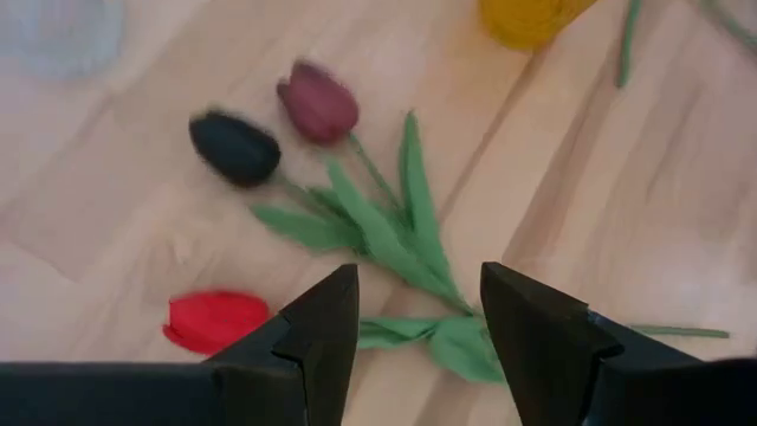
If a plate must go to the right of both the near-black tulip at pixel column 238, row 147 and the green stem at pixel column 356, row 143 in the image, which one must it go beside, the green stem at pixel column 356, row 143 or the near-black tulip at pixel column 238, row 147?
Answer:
The green stem.
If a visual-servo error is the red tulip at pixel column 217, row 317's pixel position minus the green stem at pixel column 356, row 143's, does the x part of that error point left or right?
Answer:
Left.
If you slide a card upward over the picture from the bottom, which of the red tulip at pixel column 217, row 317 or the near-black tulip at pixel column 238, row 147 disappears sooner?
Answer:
The red tulip.
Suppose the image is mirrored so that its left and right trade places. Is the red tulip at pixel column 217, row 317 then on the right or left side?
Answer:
Right.
